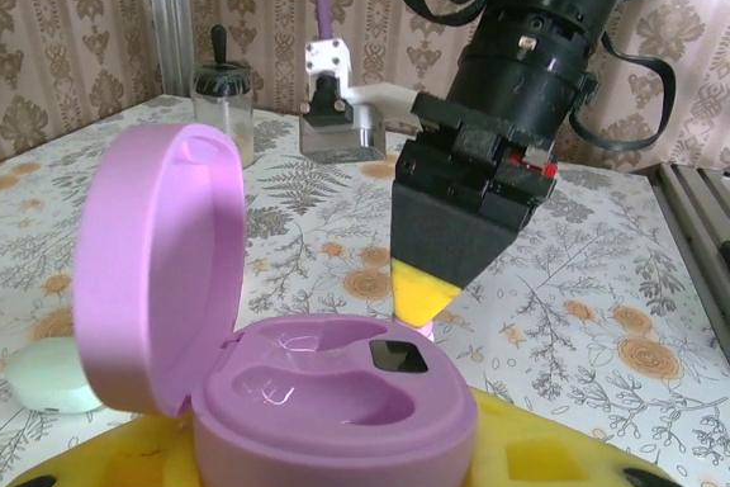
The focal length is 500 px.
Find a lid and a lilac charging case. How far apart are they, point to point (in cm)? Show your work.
Lid: at (160, 165), depth ~ 5.4 cm
Lilac charging case: at (333, 422), depth ~ 5.6 cm
Gap in the image plane ~ 3.5 cm
Depth gap = 5.6 - 5.4 = 0.2 cm
Straight-line distance = sqrt(gap in the image plane**2 + depth gap**2) = sqrt(3.5**2 + 0.2**2) = 3.5 cm
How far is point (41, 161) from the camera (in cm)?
56.3
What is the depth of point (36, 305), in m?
0.36
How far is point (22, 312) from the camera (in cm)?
34.9
